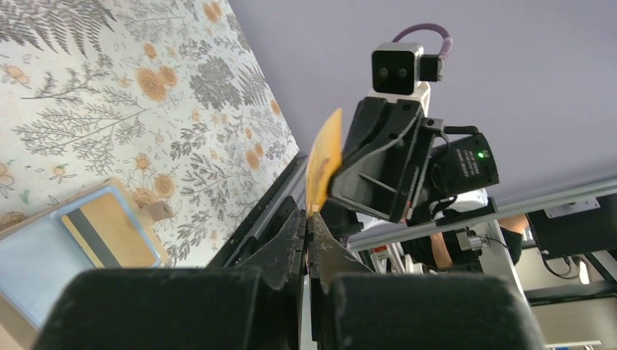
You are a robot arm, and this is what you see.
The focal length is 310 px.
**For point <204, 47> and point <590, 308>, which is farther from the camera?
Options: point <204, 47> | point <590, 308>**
point <590, 308>

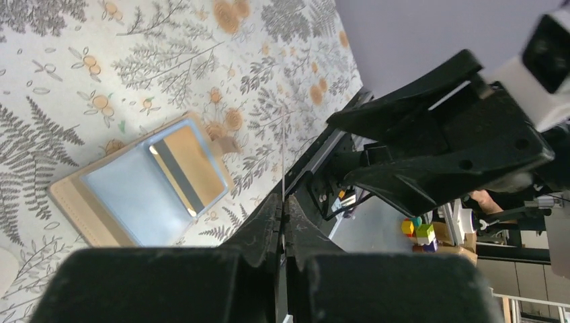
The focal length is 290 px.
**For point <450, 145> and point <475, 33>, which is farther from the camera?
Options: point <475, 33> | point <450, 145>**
point <475, 33>

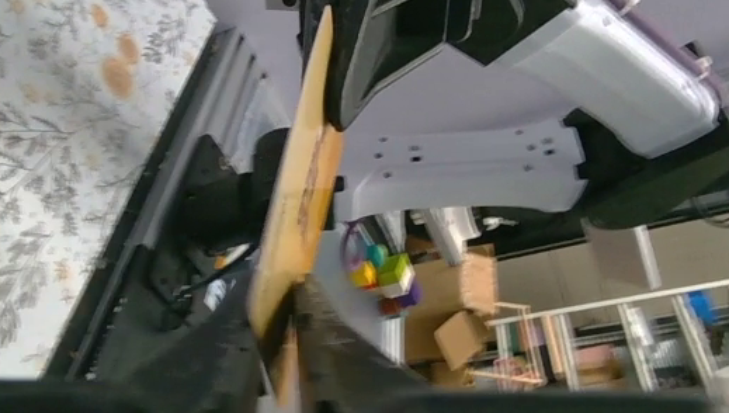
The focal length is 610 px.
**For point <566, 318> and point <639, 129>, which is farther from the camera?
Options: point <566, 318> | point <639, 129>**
point <566, 318>

